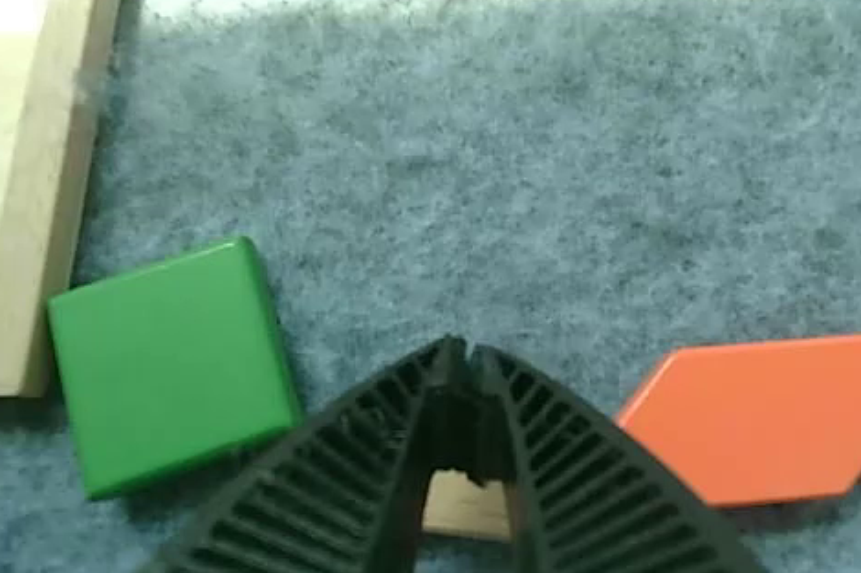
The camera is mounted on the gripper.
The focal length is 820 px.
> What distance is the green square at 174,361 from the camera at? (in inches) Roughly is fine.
5
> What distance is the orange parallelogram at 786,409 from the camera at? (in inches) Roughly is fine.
5
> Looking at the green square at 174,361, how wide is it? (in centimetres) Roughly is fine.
4
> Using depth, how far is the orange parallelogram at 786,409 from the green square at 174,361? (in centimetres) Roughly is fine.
10
